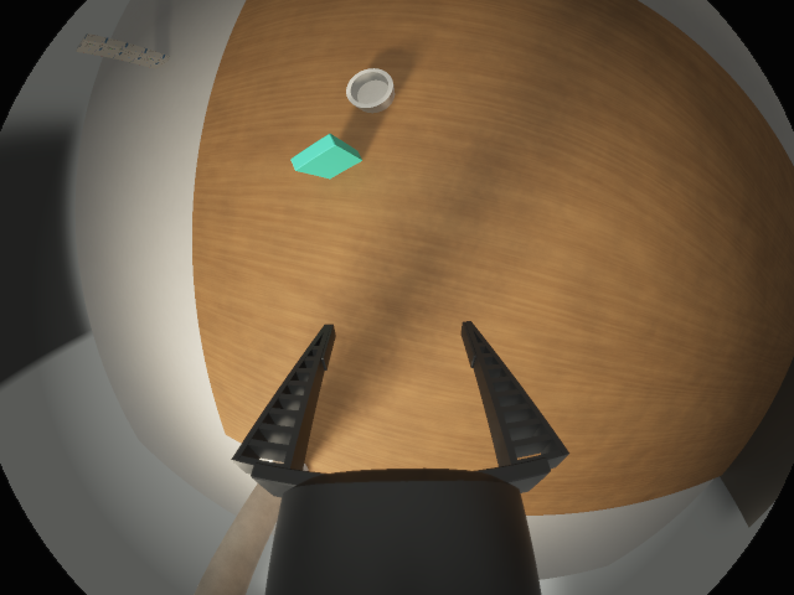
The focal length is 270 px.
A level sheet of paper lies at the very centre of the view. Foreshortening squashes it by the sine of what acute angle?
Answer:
70 degrees.
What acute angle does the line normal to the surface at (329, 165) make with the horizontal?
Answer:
0 degrees.
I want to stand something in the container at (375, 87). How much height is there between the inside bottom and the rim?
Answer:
1.8 centimeters.
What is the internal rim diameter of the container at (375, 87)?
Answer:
4.2 centimeters.
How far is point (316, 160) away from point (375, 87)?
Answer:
12.3 centimeters.
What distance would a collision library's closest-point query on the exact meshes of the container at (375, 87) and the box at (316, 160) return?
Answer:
4.5 centimeters.
